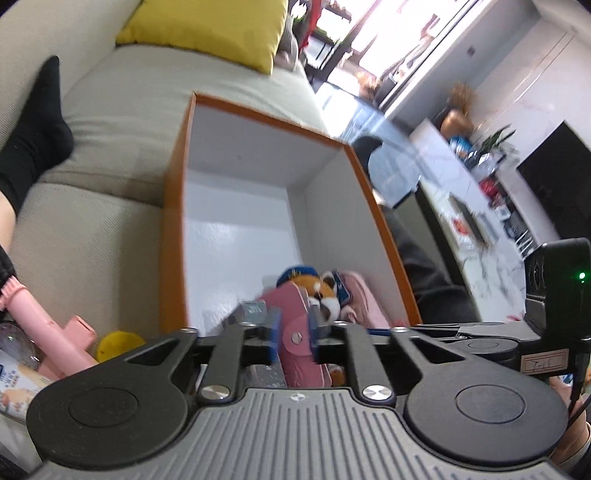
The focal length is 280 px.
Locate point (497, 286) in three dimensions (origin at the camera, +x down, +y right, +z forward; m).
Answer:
(0.125, 0.609, 0.653)

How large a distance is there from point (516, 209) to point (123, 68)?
208.5cm

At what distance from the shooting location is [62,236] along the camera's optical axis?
197 mm

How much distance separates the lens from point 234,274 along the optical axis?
267mm

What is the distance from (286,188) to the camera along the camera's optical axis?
1.214ft

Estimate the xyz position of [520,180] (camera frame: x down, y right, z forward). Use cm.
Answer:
(-43.5, 153.4, 135.6)

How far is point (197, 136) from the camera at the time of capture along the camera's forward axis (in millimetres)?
253

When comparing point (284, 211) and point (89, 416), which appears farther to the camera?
point (284, 211)

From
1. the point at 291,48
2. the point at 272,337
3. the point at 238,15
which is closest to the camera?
the point at 272,337

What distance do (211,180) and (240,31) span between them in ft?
1.581

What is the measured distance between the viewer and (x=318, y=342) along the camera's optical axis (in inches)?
3.80

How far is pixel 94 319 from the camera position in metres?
0.180

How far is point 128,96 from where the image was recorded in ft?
1.072

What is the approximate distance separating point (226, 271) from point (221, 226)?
53mm

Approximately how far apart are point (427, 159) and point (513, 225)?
0.878m

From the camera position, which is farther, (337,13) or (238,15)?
(337,13)

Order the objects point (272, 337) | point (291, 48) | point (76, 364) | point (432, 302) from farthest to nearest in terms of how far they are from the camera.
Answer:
point (291, 48), point (432, 302), point (76, 364), point (272, 337)

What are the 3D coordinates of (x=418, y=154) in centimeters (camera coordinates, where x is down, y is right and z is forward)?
(-76.6, 105.8, 209.0)

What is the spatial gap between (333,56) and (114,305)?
6.820 ft

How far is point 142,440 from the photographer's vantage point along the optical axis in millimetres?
39

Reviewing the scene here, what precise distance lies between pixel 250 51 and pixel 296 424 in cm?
70.3

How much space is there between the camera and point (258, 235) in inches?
12.18

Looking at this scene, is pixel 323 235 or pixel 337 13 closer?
pixel 323 235
